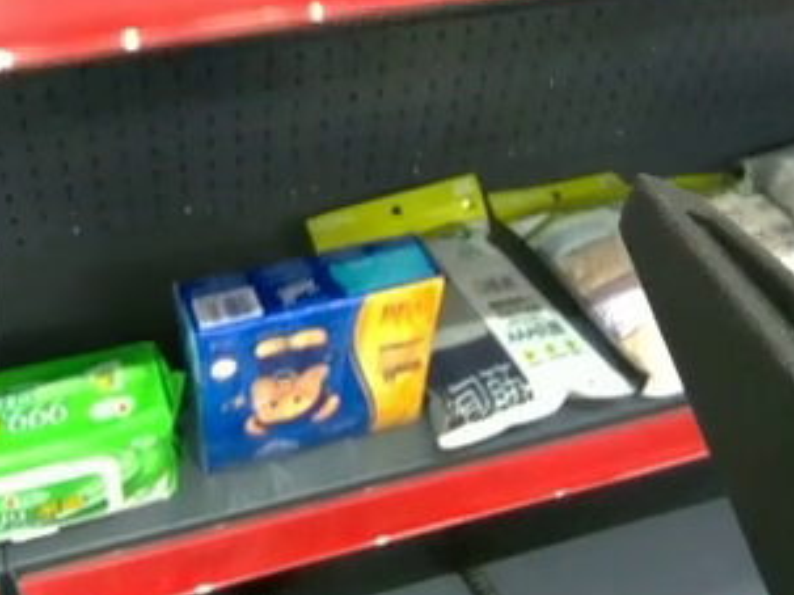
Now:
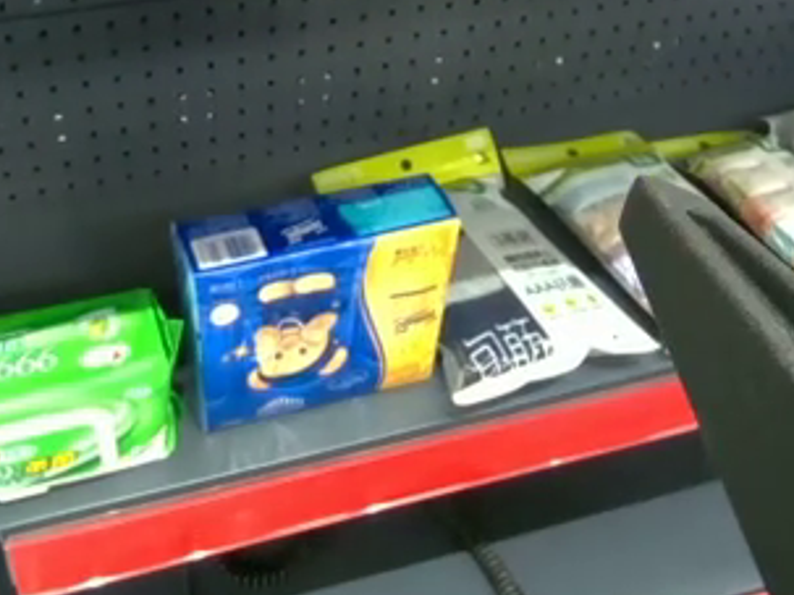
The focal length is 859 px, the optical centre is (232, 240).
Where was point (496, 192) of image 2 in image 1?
[482, 238]
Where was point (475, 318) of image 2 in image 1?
[460, 364]
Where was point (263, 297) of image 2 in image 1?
[260, 352]
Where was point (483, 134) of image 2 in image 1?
[470, 180]
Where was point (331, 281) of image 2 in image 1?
[323, 337]
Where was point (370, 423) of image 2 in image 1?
[362, 464]
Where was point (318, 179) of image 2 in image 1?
[312, 226]
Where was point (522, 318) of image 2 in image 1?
[504, 364]
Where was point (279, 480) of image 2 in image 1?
[275, 519]
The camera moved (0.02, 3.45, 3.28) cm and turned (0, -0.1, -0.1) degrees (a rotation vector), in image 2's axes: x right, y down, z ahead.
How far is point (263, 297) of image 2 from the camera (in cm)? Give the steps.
Same point in image 1: (260, 352)
Lens distortion: small
With the camera's turn undone = (260, 352) rotated by (0, 0.1, 0.1) degrees = (261, 352)
Parallax in y = 352 - 297 = 55 px
Pixels from centre = 352 - 240 = 112 px
Depth = (focal length * move down - pixels from centre * move ahead) / parallax = (859 * 3.45 - 112 * 3.28) / 55 = (2963.55 - 367.36) / 55 = 2596.19 / 55 = 47.2 cm
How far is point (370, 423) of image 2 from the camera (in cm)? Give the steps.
Same point in image 1: (362, 464)
Lens distortion: small
With the camera's turn undone = (362, 464) rotated by (0, 0.1, 0.1) degrees = (363, 464)
Parallax in y = 464 - 423 = 41 px
Pixels from centre = 464 - 240 = 224 px
Depth = (focal length * move down - pixels from centre * move ahead) / parallax = (859 * 3.45 - 224 * 3.28) / 41 = (2963.55 - 734.72) / 41 = 2228.83 / 41 = 54.4 cm
